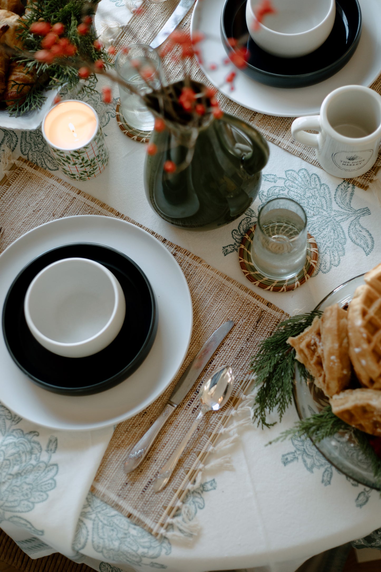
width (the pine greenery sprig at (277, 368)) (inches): 3.0
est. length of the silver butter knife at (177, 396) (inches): 9.4
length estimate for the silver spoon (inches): 7.4
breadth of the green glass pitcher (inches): 6.2
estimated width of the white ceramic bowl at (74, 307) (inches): 5.1
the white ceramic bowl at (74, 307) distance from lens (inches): 34.2
